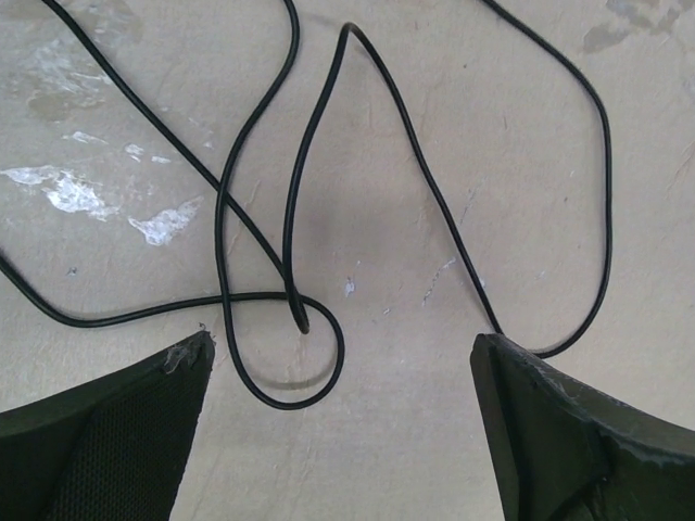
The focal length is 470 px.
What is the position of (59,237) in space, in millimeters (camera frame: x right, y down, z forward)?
(-118, -10, 198)

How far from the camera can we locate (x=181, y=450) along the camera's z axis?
0.425 ft

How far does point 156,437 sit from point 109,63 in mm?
157

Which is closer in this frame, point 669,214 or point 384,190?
point 384,190

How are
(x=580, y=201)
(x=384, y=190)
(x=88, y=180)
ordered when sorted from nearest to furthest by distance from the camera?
(x=88, y=180), (x=384, y=190), (x=580, y=201)

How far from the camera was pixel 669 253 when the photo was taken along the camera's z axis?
0.27 meters

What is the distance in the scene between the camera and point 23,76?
190mm

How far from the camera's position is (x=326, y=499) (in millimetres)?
235

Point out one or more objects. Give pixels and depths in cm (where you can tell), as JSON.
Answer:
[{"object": "table", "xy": [670, 130], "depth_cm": 26.4}, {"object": "thin black cord", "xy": [291, 195]}]

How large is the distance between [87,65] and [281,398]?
0.17m

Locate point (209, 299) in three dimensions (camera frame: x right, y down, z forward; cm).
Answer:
(-6.1, 1.7, 21.2)

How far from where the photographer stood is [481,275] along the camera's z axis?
0.798 feet

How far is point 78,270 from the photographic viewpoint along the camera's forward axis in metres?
0.20

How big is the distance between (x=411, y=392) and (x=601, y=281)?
0.13m

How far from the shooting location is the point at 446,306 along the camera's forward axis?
9.47 inches

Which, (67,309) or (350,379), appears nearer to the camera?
(67,309)

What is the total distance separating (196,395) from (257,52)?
14.9 cm

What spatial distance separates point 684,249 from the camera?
0.27 metres
